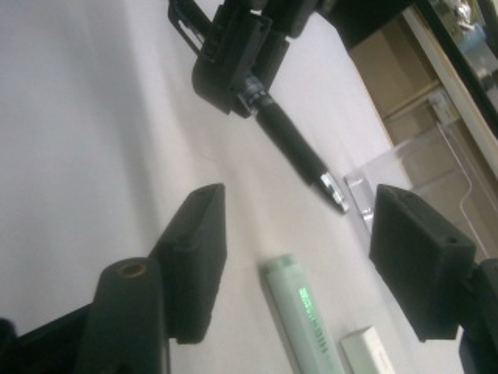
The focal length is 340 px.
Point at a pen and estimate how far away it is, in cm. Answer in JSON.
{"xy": [293, 147], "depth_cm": 14.5}
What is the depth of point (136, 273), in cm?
6.4
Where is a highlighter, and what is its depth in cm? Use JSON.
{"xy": [301, 310], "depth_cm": 19.1}
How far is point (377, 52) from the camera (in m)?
1.842
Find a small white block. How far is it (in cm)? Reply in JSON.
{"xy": [368, 351], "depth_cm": 21.1}
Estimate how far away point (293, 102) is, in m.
0.343
